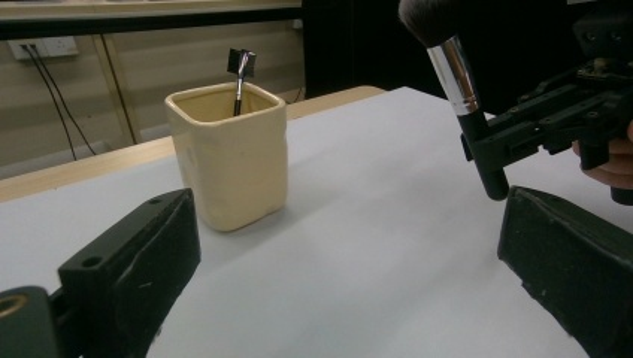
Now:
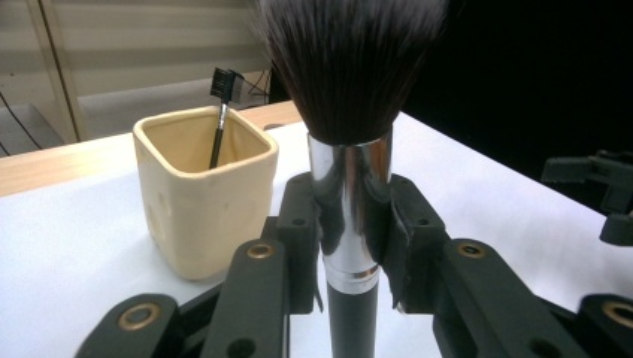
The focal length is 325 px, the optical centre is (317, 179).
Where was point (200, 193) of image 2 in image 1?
[217, 139]
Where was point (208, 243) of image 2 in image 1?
[231, 191]
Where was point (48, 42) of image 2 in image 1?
[115, 86]
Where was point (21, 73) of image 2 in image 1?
[96, 115]
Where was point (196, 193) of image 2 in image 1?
[213, 139]
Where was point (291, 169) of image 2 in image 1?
[315, 146]
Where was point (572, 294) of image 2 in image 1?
hidden
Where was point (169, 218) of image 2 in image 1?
[196, 169]
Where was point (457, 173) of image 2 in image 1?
hidden
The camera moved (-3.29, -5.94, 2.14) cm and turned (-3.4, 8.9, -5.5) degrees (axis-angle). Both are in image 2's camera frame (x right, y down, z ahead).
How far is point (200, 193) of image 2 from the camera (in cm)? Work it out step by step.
Same point in image 1: (217, 139)
Lens distortion: small
Corrected for the turn = (217, 139) rotated by (3.4, -8.9, 5.5) degrees = (163, 103)
Disparity in y = 103 - 193 = -90 px
Pixels from centre = 103 - 179 = -76 px
Depth = (focal length · move down - pixels from centre · move ahead) / disparity = (325 · (-5.94) - (-76) · 2.14) / (-90) = (-1930.5 - (-162.64)) / (-90) = -1767.86 / (-90) = 19.6 cm
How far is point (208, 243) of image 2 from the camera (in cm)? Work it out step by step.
Same point in image 1: (231, 191)
Lens distortion: small
Corrected for the turn = (231, 191) rotated by (3.4, -8.9, 5.5) degrees = (174, 161)
Disparity in y = 161 - 243 = -82 px
Pixels from centre = 161 - 179 = -18 px
Depth = (focal length · move down - pixels from centre · move ahead) / disparity = (325 · (-5.94) - (-18) · 2.14) / (-82) = (-1930.5 - (-38.52)) / (-82) = -1891.98 / (-82) = 23.1 cm
